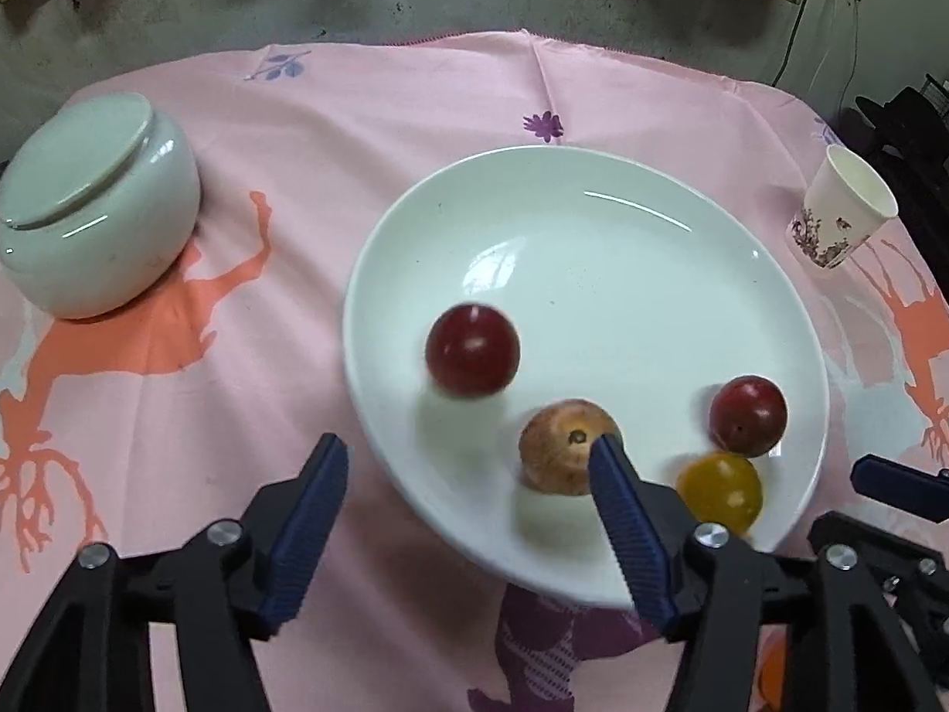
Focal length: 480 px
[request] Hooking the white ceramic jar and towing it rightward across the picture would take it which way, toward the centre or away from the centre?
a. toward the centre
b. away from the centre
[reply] a
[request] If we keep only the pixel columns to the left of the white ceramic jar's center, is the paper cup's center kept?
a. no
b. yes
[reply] a
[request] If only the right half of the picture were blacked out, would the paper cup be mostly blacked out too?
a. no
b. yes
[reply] b
